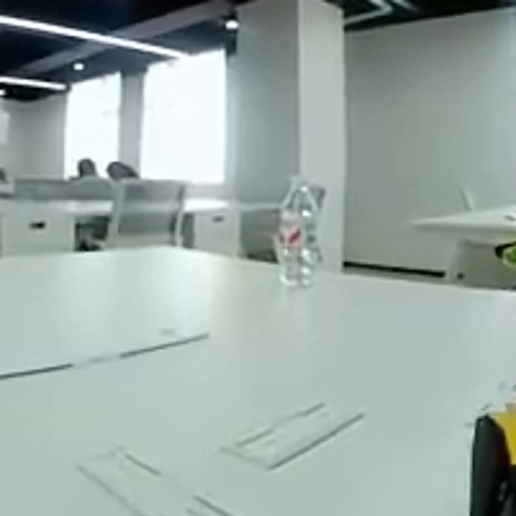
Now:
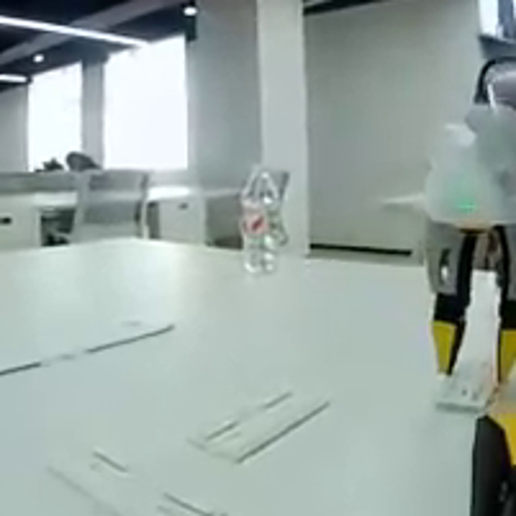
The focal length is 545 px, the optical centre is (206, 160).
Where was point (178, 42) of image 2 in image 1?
[218, 55]
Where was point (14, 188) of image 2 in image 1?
[49, 194]
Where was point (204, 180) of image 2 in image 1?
[240, 194]
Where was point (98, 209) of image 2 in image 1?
[133, 218]
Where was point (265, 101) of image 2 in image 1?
[303, 117]
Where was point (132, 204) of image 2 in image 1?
[167, 214]
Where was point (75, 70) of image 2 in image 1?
[115, 80]
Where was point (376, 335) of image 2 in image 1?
[410, 350]
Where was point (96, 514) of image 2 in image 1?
out of view
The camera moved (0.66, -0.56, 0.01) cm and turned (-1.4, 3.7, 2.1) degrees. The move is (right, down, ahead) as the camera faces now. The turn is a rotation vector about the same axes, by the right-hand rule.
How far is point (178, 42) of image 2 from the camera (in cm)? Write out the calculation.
Match in image 1: (218, 55)
Lens distortion: small
With the camera's turn undone = (218, 55) rotated by (1.4, -3.7, -2.1) degrees = (179, 41)
Shift in x = 179 - 178 = 1 px, too small to triangulate
Estimated depth ≈ 573.7 cm
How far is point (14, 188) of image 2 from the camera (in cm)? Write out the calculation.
Match in image 1: (49, 194)
Lens distortion: too large to triangulate
Estimated depth ≈ 336.9 cm
